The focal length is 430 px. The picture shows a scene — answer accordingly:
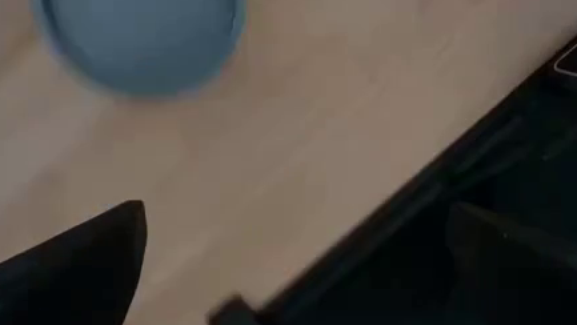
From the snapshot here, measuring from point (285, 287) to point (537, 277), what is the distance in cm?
21.2

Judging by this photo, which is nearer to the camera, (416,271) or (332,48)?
(332,48)

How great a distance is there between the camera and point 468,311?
0.317m

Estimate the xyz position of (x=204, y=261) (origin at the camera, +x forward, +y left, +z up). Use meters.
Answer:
(0.259, 0.051, -0.060)

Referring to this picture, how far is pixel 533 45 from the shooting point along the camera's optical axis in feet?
0.833

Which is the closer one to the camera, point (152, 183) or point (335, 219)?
point (152, 183)

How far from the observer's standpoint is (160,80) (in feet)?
0.446

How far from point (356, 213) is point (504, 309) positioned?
18.1 centimetres

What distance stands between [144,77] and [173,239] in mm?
137

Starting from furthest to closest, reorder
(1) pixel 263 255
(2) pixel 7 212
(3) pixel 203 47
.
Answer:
(1) pixel 263 255
(2) pixel 7 212
(3) pixel 203 47

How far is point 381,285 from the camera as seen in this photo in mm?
293

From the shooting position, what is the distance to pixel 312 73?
23.2 cm

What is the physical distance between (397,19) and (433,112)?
60 millimetres

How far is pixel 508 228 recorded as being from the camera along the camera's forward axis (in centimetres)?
9.0

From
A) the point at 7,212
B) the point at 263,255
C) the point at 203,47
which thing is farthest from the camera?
the point at 263,255

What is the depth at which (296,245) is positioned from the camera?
26.9 centimetres

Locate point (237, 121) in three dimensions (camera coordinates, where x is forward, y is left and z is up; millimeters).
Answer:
(233, 28, 22)

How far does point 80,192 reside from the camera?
0.748 ft

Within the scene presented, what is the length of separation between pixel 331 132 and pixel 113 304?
177 mm

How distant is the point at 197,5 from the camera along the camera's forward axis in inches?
5.26

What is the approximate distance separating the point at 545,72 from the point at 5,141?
0.990 ft

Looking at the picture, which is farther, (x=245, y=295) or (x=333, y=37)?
(x=245, y=295)

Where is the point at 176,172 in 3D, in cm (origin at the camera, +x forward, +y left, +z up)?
(23.6, 6.2, -0.5)
